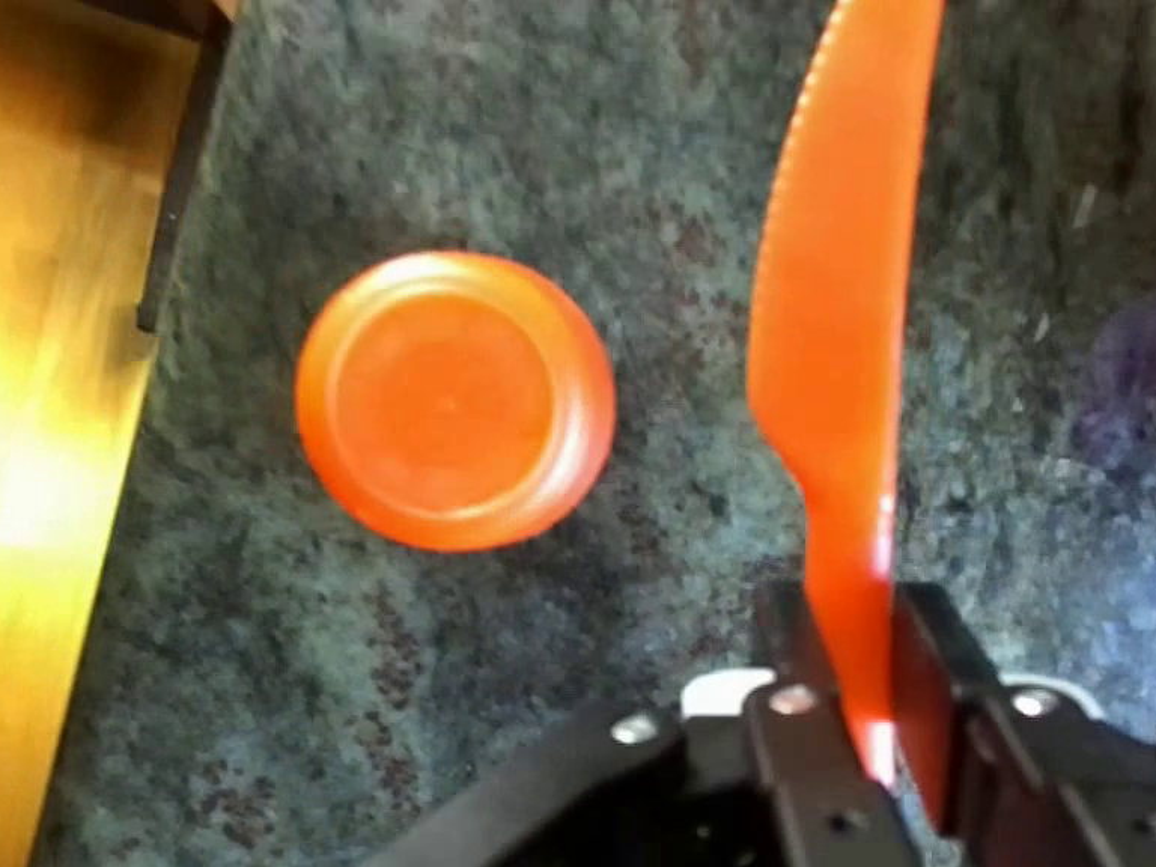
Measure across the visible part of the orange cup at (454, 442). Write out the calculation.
True size ≈ 5.9 cm
Endpoints: (454, 250), (454, 553)
Size in the image = 553 - 250 = 303 px
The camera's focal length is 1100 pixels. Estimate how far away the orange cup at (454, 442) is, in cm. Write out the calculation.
Distance from the camera = focal length · true size / size in the image = 1100 · 5.9 / 303 = 21.4 cm
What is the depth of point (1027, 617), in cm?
31.8
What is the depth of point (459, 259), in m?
0.214
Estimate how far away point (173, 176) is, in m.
1.017
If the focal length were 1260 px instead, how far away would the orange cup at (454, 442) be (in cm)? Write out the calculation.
Distance from the camera = focal length · true size / size in the image = 1260 · 5.9 / 303 = 24.5 cm
